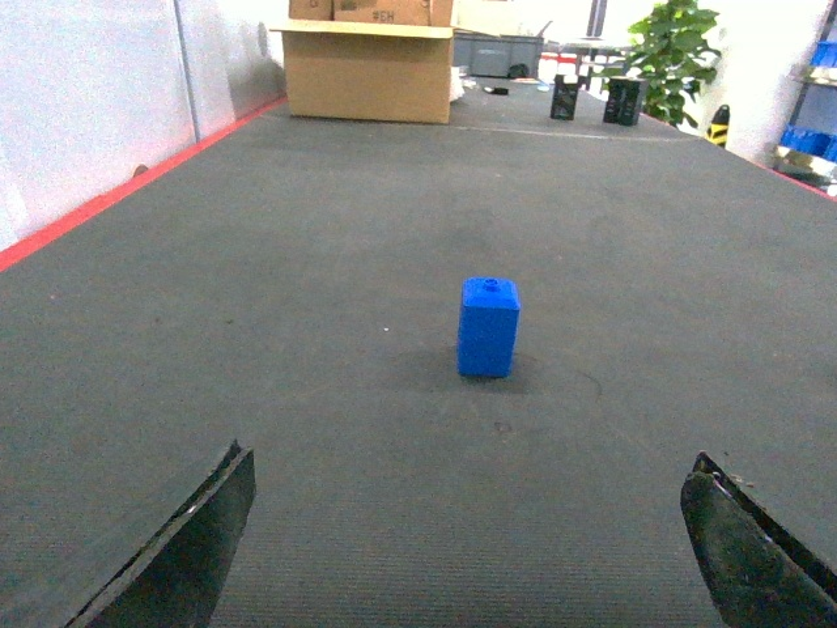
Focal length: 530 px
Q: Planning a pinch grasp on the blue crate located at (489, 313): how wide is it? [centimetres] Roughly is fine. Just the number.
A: 5
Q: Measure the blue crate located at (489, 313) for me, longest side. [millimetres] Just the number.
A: 83
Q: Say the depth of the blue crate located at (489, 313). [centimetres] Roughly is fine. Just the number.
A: 42
